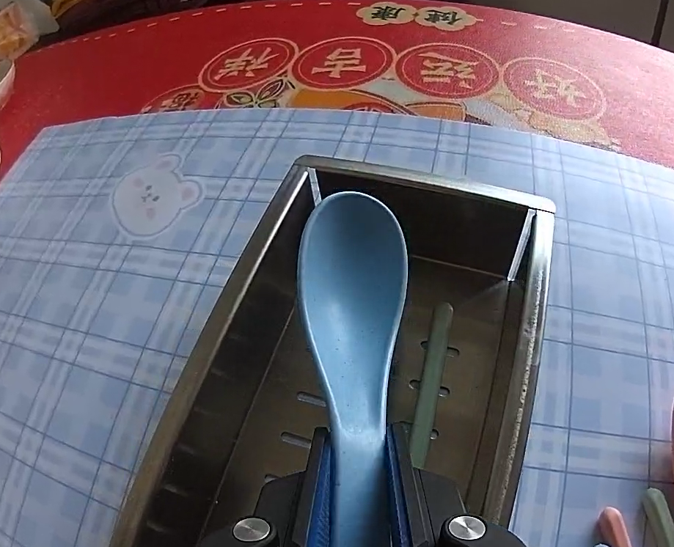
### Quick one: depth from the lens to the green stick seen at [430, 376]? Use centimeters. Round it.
15 centimetres

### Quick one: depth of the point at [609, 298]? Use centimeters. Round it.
17 centimetres

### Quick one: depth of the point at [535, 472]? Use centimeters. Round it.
13 centimetres

